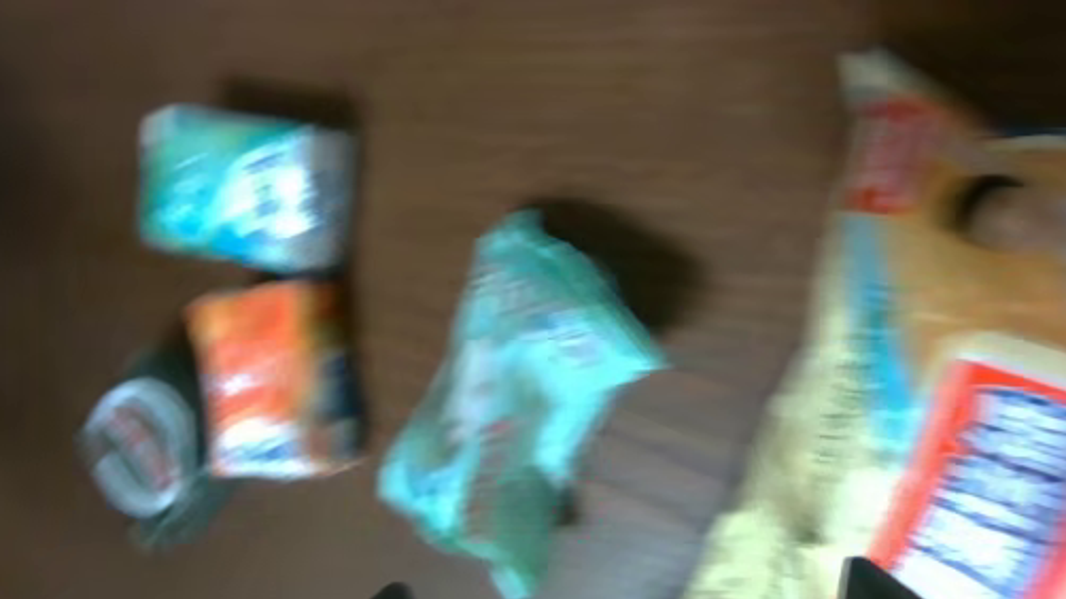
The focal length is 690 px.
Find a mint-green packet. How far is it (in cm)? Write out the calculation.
Location: (553, 347)
Edge pixels: (433, 543), (593, 265)
Apparent size = sqrt((593 - 433)^2 + (543 - 265)^2) = 321 px
True size: about 10.2 cm
Distance from the camera = focal length * true size / apparent size = 690 * 10.2 / 321 = 21.9 cm
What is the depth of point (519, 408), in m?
0.217
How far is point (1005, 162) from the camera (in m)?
0.150
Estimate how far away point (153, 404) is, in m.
0.278
